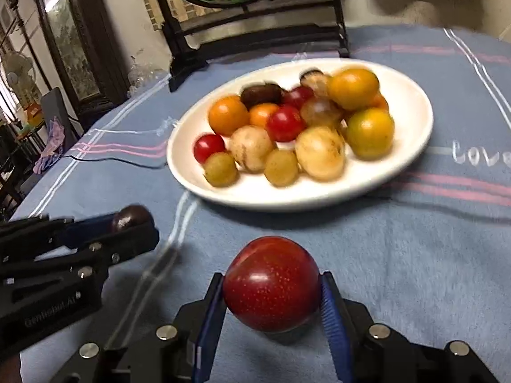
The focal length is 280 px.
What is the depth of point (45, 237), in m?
0.130
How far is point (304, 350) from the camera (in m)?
0.133
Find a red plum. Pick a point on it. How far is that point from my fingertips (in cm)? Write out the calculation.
Where the fingertips would meet: at (277, 286), depth ≈ 12.9 cm
Red plum: at (271, 283), depth ≈ 9.8 cm
Ahead = object depth - fingertip depth = 9.8 - 12.9 = -3.1 cm
Right of the fingertips ≈ -0.2 cm
Down from the fingertips ≈ -1.0 cm
Distance = √(ahead² + right² + down²) = √((-3.1)² + (-0.2)² + (-1.0)²) = 3.3 cm
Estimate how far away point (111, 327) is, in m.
0.166
